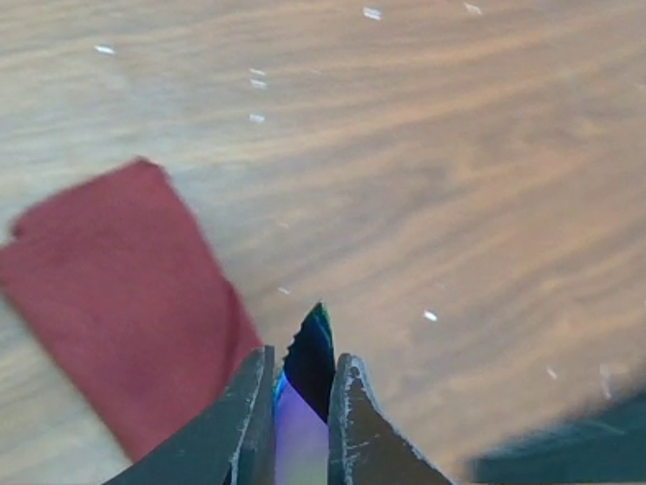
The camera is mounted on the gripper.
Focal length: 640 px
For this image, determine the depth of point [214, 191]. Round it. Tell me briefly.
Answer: Around 0.35 meters.
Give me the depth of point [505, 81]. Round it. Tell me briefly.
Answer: Around 0.46 meters.
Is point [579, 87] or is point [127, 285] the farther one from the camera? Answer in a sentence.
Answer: Point [579, 87] is farther.
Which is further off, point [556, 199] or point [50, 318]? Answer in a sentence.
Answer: It's point [556, 199].
